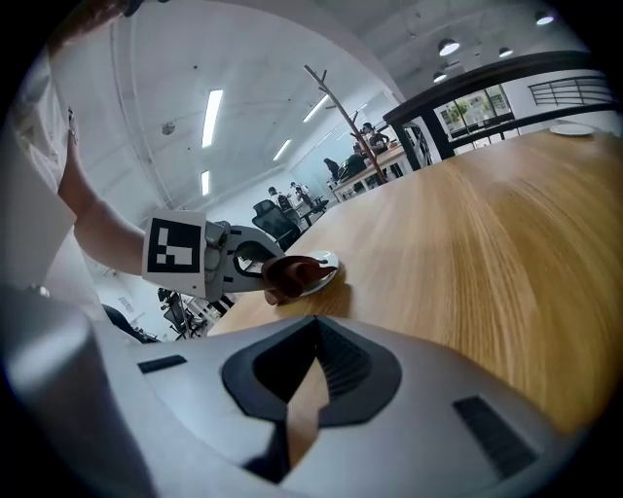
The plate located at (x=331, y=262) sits 28 centimetres from the camera.
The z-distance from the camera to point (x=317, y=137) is 473 centimetres.
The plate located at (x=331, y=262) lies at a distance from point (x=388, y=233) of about 12 centimetres.
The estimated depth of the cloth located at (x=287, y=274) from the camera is 19 centimetres.
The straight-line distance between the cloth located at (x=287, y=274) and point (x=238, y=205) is 535 centimetres.
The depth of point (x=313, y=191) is 562 centimetres.
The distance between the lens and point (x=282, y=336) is 7 centimetres.
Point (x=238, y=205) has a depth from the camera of 460 centimetres.
